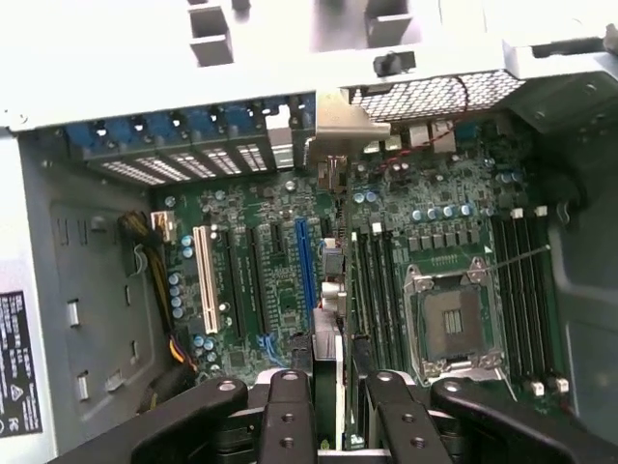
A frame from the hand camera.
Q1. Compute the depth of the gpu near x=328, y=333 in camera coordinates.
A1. Somewhere near 0.143m.

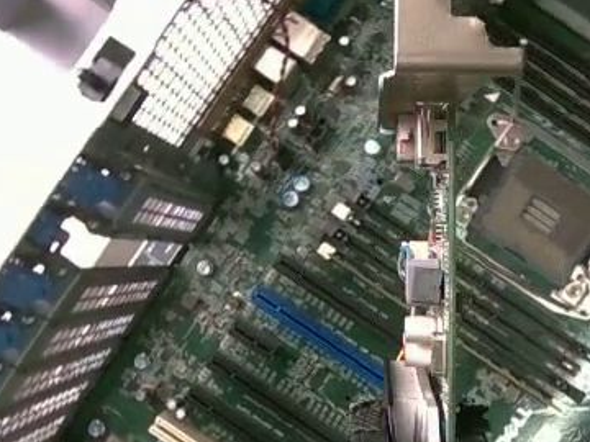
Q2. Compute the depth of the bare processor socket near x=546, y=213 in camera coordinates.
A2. Somewhere near 0.320m.

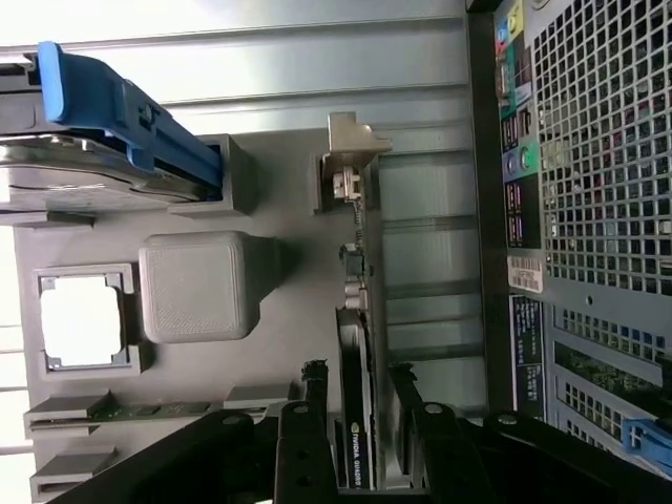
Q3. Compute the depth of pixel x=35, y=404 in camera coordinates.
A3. Somewhere near 0.247m.

